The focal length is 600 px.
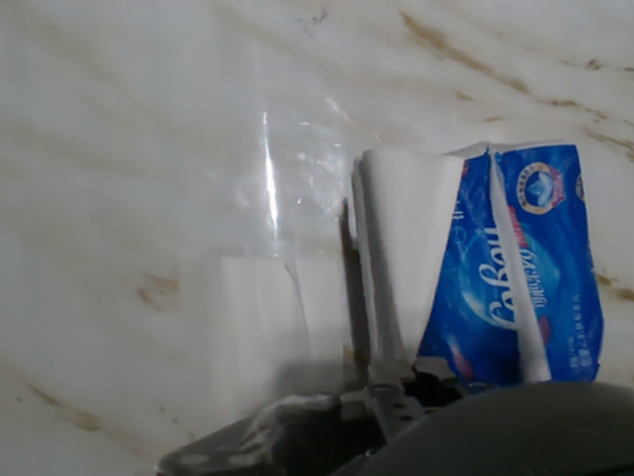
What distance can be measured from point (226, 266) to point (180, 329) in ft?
0.16

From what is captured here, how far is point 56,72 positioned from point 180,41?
82 mm

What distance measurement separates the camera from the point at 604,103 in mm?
399

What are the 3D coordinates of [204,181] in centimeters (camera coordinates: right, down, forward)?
(-7.3, -3.6, 38.5)

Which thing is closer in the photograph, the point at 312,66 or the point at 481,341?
the point at 481,341

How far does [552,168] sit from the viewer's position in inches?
13.86

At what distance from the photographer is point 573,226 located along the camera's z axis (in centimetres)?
35.6

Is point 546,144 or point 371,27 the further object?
point 371,27

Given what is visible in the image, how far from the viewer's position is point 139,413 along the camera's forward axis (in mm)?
374

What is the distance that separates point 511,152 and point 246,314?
0.617 feet

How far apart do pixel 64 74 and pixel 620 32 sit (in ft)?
1.20

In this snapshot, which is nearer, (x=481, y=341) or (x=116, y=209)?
(x=481, y=341)

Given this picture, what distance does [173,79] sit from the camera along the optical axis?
1.273 feet

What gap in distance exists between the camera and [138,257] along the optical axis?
38.0 cm

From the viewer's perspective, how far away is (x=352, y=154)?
0.39 metres

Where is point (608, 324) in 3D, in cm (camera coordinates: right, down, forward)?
(18.8, 5.6, 39.2)

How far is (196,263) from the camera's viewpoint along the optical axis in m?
0.38

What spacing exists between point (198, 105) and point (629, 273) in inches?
11.83

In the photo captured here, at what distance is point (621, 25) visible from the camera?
402mm

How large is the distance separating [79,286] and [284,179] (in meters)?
0.15

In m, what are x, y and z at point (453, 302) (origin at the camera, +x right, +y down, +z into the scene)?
(0.079, 0.037, 0.348)
